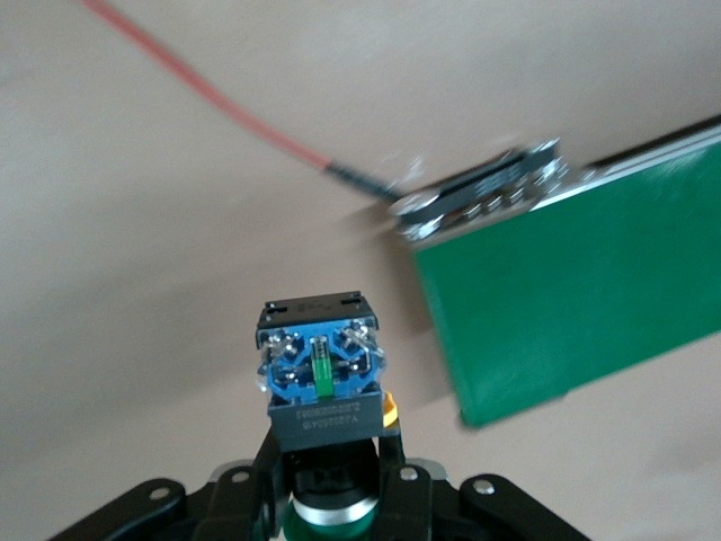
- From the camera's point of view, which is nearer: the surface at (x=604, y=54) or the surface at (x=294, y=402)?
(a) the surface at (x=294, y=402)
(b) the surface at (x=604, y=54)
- (a) the surface at (x=294, y=402)
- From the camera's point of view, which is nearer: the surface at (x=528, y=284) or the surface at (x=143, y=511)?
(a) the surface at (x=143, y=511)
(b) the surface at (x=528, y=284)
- (a) the surface at (x=143, y=511)
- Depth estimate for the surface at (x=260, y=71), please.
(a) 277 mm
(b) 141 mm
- (a) 277 mm
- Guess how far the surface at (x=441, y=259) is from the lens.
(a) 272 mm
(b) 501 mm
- (a) 272 mm
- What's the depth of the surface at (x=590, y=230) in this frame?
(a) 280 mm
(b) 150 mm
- (a) 280 mm
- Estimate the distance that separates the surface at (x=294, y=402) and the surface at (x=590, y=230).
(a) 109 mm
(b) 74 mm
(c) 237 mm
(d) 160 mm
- (c) 237 mm
